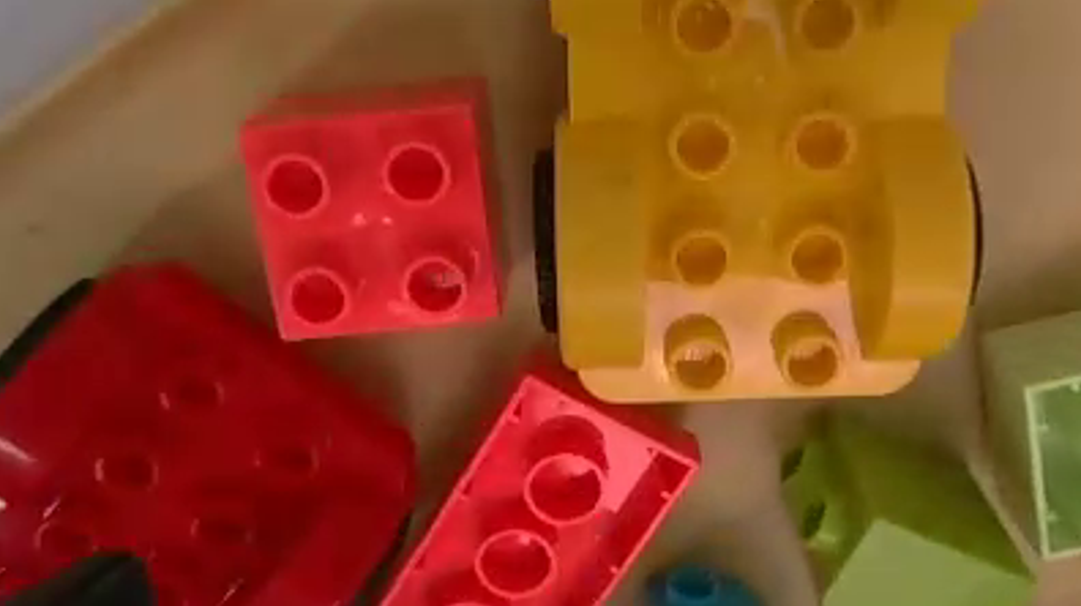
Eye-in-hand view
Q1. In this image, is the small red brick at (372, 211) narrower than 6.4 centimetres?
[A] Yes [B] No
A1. A

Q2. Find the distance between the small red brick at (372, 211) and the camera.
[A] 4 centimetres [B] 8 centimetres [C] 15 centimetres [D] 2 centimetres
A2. C

